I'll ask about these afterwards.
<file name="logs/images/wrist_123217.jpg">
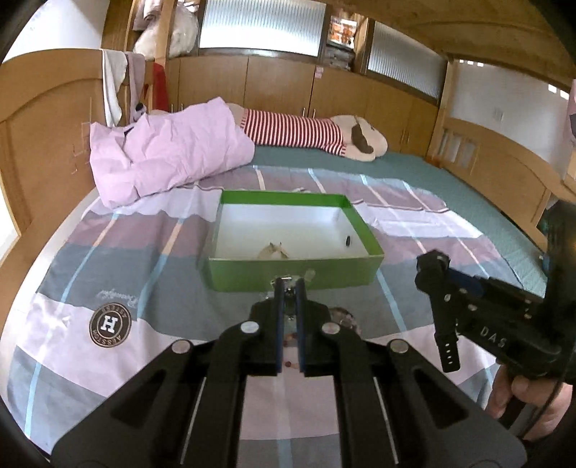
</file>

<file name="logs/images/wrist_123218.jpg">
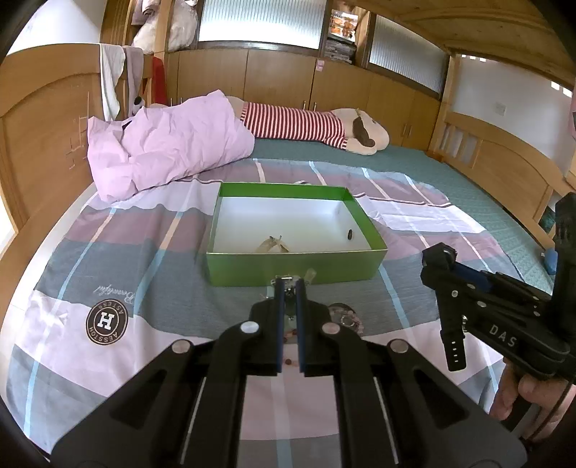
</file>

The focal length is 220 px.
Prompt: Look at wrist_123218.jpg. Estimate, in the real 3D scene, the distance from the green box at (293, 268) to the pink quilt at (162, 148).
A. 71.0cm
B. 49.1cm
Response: B

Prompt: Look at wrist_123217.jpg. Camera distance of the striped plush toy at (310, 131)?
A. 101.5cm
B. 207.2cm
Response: A

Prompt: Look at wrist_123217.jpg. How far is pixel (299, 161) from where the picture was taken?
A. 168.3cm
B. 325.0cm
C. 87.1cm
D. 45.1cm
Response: C

